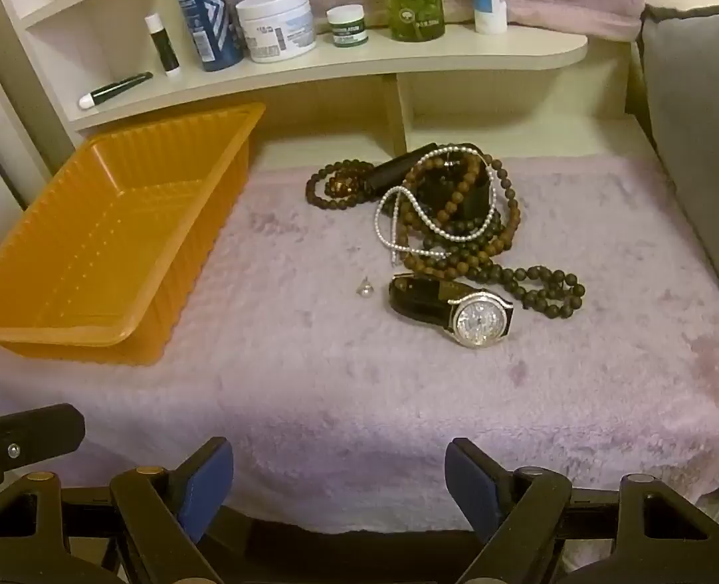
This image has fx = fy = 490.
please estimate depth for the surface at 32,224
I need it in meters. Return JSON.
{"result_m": 0.385}
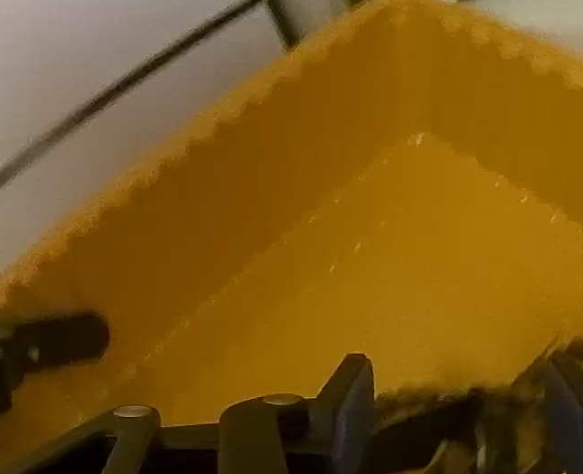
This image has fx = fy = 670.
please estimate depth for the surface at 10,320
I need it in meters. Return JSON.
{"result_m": 0.244}
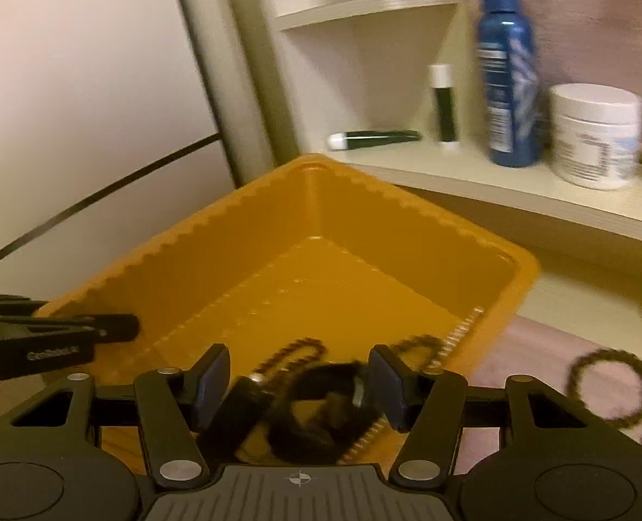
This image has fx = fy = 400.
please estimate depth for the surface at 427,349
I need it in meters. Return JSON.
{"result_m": 0.262}
